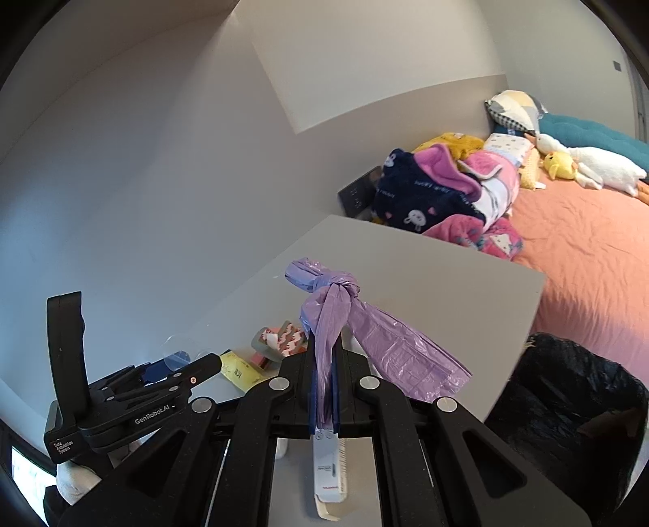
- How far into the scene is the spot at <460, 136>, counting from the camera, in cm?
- approximately 70 cm
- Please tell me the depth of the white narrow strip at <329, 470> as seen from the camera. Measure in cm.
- approximately 18 cm
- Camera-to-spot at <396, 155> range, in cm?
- approximately 54 cm
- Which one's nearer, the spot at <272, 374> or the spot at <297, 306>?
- the spot at <272, 374>
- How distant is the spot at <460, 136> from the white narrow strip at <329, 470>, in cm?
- approximately 98 cm
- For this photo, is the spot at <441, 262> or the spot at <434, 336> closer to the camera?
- the spot at <434, 336>
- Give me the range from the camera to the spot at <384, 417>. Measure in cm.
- approximately 6 cm
